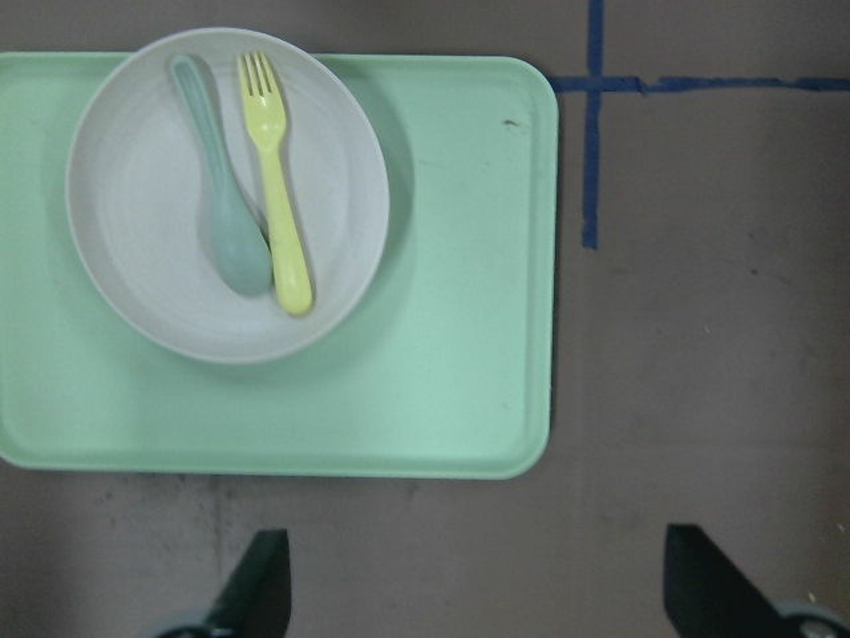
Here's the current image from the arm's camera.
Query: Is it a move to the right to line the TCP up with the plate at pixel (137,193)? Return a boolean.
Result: false
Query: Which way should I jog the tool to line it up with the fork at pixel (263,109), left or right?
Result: left
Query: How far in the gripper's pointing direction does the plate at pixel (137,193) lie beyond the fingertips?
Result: 24.5cm
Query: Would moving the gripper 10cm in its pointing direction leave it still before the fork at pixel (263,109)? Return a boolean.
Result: true
